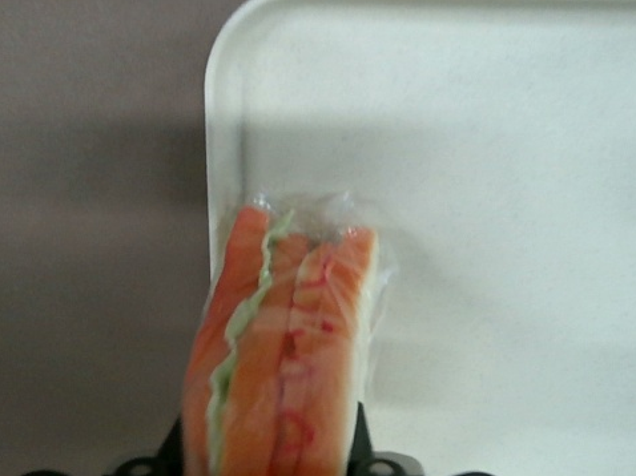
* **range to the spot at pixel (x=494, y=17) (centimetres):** 16.6
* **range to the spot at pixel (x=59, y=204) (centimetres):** 20.6
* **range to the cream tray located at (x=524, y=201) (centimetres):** 17.9
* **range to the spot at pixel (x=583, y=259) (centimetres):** 18.2
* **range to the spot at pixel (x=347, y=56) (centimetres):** 17.4
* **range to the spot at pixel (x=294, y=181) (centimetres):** 18.7
